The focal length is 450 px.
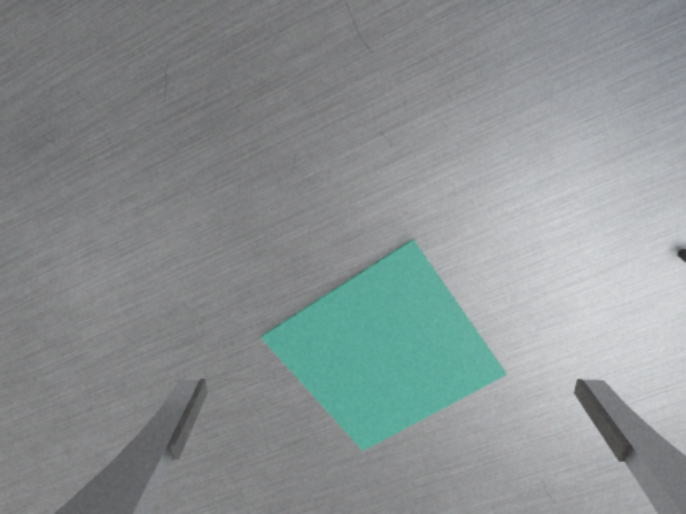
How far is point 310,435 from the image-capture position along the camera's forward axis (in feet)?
0.936

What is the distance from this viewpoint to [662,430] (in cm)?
28.0

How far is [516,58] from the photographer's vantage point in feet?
0.666

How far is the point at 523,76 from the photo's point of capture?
20.6cm

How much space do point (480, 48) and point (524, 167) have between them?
0.060m

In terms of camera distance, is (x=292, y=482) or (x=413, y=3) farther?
(x=292, y=482)

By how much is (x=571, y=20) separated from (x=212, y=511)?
1.166ft

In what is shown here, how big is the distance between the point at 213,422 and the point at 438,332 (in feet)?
0.493

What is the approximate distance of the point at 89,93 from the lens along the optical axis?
0.692 ft

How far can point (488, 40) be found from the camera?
0.658 feet

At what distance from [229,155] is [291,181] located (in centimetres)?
3.2

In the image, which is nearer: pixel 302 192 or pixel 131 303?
pixel 302 192

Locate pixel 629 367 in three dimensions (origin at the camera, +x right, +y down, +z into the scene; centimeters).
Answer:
(16.6, 6.4, 26.3)

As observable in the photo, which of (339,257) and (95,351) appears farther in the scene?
(95,351)

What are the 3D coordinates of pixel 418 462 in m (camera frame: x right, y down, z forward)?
(0.049, 0.133, 0.292)

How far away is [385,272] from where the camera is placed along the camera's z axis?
0.788ft

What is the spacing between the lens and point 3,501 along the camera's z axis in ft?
1.019
